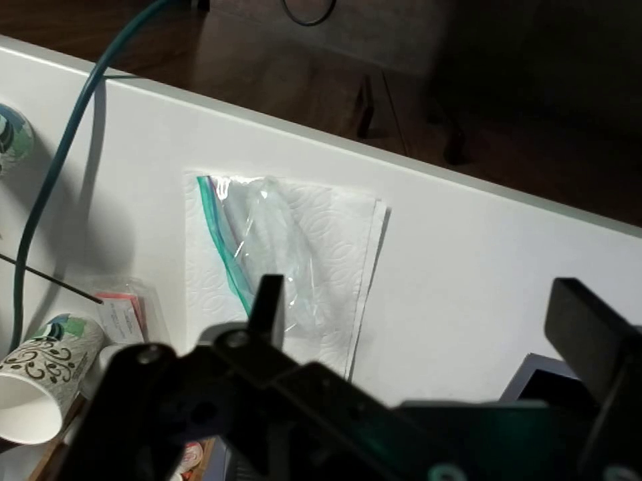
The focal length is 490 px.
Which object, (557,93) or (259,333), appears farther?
(557,93)

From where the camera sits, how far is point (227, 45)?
1.068 m

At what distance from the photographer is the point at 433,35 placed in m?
1.172

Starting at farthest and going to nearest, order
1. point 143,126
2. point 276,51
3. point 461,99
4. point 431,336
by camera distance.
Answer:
point 461,99
point 276,51
point 431,336
point 143,126

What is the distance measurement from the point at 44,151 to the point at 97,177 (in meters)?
0.050

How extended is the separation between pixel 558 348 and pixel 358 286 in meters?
0.345

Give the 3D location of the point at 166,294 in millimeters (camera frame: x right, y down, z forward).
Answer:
(-162, 57, 515)

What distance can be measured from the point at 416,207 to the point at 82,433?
1.305 ft

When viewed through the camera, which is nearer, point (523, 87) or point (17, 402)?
point (17, 402)

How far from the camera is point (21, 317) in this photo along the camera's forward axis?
522mm

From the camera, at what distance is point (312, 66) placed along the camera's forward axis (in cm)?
111.1

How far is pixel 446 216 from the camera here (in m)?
0.458

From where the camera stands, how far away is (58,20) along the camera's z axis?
2.016 feet

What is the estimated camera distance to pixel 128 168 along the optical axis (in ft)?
1.487

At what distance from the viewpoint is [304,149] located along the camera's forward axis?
0.436 metres

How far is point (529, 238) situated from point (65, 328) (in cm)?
47.2

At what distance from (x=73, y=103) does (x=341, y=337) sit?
34.0 centimetres

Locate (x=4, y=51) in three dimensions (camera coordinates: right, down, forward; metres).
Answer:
(-0.265, -0.159, 0.413)

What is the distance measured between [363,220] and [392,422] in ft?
1.270

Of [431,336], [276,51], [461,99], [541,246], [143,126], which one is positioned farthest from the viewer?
[461,99]

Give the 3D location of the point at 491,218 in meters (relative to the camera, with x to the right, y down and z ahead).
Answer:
(0.159, -0.021, 0.456)

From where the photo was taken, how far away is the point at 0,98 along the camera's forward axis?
1.415 ft

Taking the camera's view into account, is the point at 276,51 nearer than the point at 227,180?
No
